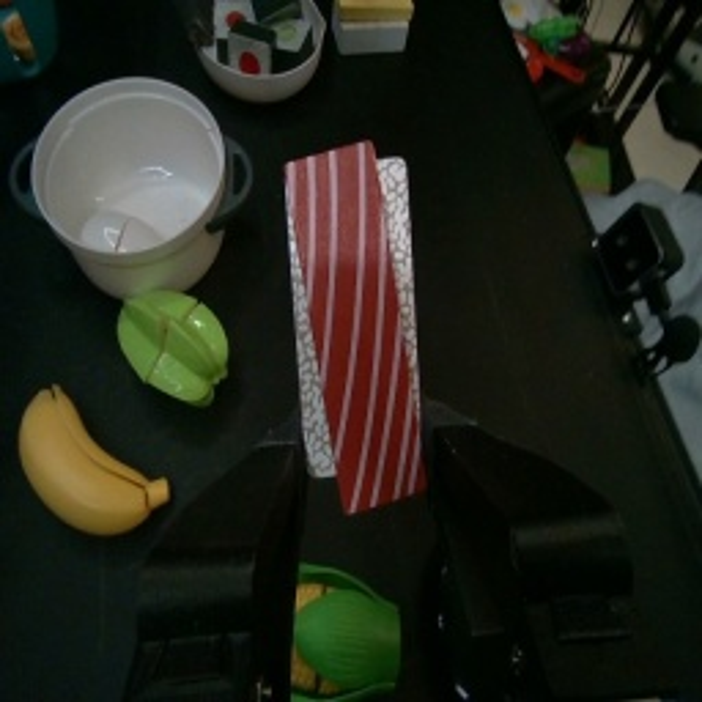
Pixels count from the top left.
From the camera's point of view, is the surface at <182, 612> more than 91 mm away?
No
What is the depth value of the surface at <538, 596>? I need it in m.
It's about 0.072 m away.
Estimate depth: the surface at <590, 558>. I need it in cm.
Close to 7.2 cm.
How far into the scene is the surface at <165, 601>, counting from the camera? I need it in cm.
About 6.9 cm from the camera.
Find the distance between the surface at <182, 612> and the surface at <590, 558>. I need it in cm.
I get 6.8 cm.
